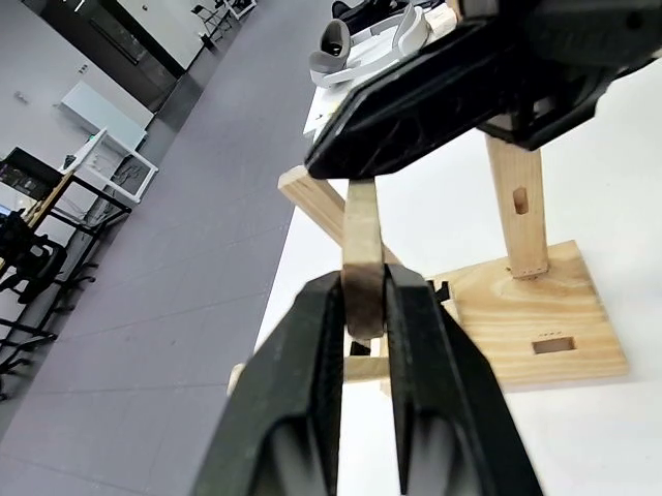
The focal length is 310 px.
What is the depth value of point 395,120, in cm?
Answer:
10.2cm.
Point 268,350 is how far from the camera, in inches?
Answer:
2.5in.
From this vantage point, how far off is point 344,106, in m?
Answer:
0.103m.
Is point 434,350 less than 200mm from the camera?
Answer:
Yes.
